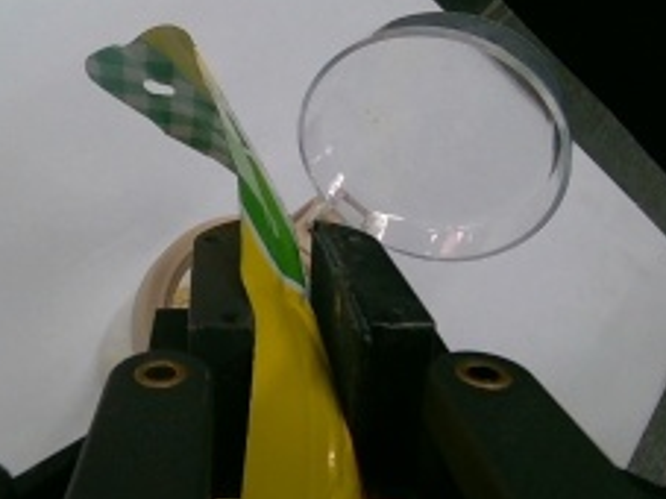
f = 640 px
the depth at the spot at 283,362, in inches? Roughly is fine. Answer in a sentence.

From where the picture was taken, the spot at 283,362 is about 3 in away.

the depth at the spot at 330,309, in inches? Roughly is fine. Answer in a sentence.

From where the picture was taken, the spot at 330,309 is about 4 in away.

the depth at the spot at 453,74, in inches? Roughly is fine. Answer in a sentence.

From where the picture was taken, the spot at 453,74 is about 7 in away.

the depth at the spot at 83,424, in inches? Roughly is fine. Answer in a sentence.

From where the picture was taken, the spot at 83,424 is about 10 in away.

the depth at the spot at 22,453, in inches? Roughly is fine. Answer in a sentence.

From where the picture was taken, the spot at 22,453 is about 10 in away.

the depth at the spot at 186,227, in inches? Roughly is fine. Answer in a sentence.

From where the picture was taken, the spot at 186,227 is about 12 in away.

